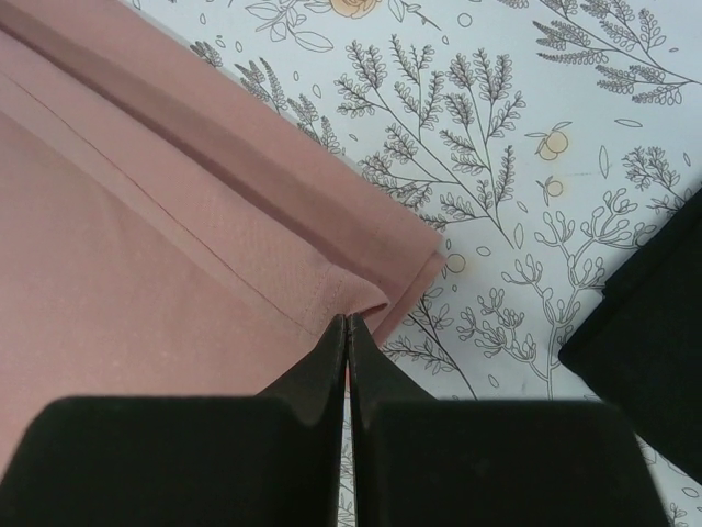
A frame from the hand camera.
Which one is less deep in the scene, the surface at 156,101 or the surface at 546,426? The surface at 546,426.
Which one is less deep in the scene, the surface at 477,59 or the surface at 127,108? The surface at 477,59.
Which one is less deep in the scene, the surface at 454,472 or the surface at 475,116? The surface at 454,472.
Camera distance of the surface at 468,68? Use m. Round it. Approximately 0.20 m.
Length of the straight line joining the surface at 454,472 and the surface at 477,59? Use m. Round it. Approximately 0.20 m.
